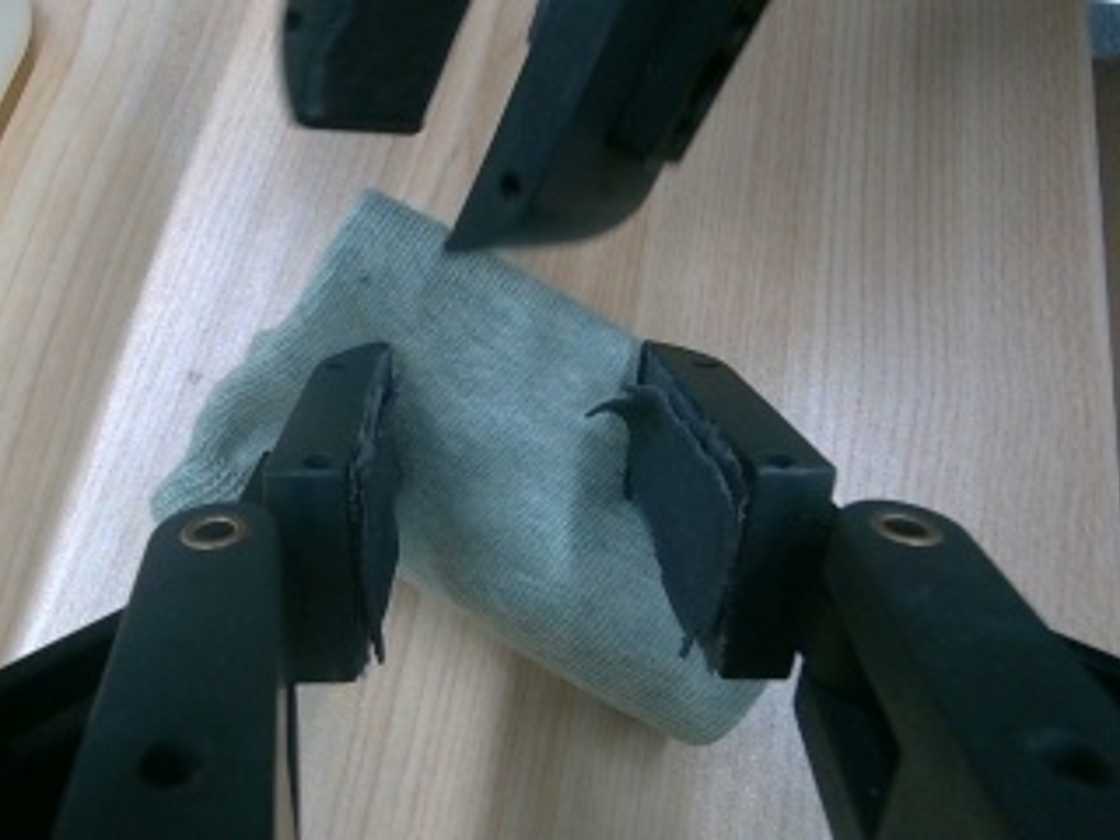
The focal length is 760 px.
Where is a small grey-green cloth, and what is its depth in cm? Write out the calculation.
Pixel: (526, 544)
Edge pixels: (454, 601), (580, 308)
Size in the image = √((580 - 454)² + (601 - 308)²) = 319 px
Real size ≈ 4.2 cm
Distance = focal length · real size / size in the image = 760 · 4.2 / 319 = 10.0 cm
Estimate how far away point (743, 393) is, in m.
0.086
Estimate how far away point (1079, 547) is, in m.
0.121
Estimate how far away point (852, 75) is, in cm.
15.2
